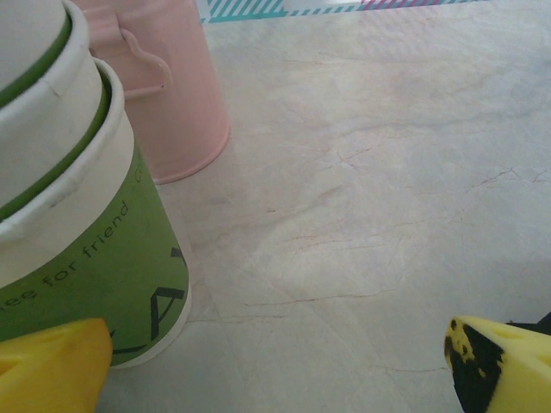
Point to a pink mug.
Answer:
(168,95)

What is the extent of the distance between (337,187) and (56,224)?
155 mm

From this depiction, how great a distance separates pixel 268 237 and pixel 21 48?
140 mm

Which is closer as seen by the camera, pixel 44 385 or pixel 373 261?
pixel 44 385

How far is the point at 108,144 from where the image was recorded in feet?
0.292

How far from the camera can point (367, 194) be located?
0.654 feet

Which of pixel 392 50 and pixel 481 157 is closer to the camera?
pixel 481 157

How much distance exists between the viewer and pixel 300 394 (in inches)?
5.45

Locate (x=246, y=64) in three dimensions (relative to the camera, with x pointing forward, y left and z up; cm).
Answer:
(30.8, 2.3, 13.0)

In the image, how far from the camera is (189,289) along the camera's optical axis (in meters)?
0.167

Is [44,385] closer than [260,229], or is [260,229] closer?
[44,385]

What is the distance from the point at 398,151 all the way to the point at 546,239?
0.300 ft

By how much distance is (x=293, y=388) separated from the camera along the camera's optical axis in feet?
0.460

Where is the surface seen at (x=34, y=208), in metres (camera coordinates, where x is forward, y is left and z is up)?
(0.073, 0.052, 0.000)

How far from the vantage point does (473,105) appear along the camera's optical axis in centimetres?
23.9

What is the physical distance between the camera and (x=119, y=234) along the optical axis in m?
0.102

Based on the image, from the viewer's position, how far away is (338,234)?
0.606 feet

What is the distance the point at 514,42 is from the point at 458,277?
24.0 cm
